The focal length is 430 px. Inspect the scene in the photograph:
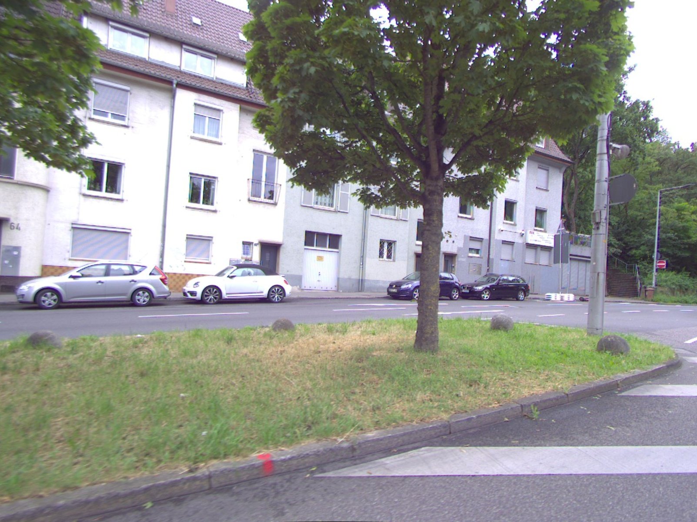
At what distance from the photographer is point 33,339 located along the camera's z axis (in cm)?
636

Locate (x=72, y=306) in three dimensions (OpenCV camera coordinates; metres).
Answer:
(-8.33, 1.32, 12.74)

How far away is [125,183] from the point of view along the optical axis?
17898mm

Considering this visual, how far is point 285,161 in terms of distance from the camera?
7.06 meters

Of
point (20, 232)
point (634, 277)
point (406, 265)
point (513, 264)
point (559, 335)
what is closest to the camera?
point (559, 335)

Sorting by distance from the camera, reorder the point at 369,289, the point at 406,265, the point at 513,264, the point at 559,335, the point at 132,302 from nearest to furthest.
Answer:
1. the point at 559,335
2. the point at 132,302
3. the point at 369,289
4. the point at 406,265
5. the point at 513,264

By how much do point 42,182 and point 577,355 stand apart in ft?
59.8

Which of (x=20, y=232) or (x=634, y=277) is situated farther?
(x=634, y=277)

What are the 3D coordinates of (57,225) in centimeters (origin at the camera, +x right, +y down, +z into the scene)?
(-1152, -136, 1668)

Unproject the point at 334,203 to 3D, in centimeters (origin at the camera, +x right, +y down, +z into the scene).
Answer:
(-77, -298, 2330)

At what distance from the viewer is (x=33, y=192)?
15.7 m

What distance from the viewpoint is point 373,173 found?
8228 millimetres

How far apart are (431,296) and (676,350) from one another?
5528 mm

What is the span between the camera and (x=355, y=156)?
6662 millimetres

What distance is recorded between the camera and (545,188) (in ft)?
107

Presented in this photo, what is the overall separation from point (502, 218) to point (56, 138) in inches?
1117

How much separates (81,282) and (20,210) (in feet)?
15.4

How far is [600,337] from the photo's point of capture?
296 inches

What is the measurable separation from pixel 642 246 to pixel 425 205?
137 ft

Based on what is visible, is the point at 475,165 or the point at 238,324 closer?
the point at 475,165

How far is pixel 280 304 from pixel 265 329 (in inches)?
270

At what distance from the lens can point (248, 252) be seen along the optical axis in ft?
68.4

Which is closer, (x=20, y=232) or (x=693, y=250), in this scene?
(x=20, y=232)
